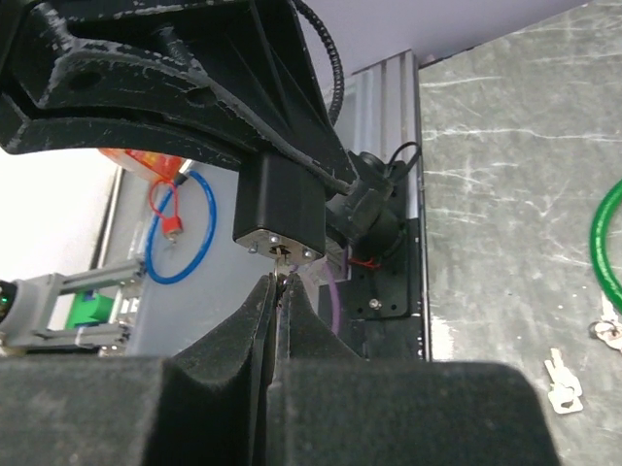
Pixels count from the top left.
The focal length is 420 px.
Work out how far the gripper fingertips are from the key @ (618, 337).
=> about 33.1 centimeters
